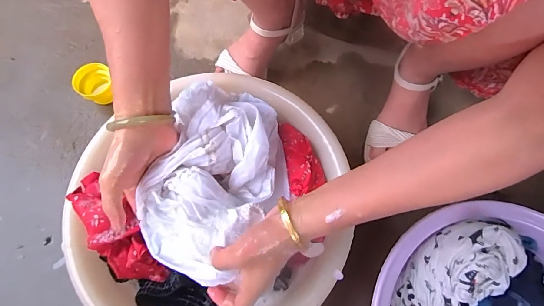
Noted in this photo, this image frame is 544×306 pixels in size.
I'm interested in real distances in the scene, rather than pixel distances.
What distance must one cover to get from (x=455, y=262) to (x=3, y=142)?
68.9 centimetres

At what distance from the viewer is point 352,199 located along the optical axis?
279 millimetres

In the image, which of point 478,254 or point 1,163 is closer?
point 478,254

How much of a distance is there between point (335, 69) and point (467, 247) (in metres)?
0.363

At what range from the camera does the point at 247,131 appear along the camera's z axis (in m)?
0.388

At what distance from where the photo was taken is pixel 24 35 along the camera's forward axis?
0.616m

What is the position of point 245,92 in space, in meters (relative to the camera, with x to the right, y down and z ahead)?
(-0.037, -0.084, 0.449)

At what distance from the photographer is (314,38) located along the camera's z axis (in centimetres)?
60.3

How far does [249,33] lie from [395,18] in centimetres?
30.2

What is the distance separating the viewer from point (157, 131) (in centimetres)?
34.1

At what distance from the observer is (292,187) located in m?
0.404

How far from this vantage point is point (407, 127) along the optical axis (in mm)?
495

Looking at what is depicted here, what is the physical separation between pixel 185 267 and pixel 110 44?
22.7cm

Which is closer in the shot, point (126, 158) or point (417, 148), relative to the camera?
point (417, 148)

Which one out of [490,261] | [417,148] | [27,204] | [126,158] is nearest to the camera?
[417,148]

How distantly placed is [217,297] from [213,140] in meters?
0.165

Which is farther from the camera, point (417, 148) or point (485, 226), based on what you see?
point (485, 226)

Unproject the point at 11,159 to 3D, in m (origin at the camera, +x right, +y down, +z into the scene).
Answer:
(-0.414, 0.010, 0.533)

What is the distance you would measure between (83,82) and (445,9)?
1.776 feet

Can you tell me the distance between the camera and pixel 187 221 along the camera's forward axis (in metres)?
0.353

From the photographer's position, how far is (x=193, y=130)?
0.368 metres

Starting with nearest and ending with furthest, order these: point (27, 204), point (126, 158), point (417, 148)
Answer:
point (417, 148)
point (126, 158)
point (27, 204)

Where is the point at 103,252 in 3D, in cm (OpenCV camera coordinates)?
(-19.1, 11.3, 37.7)
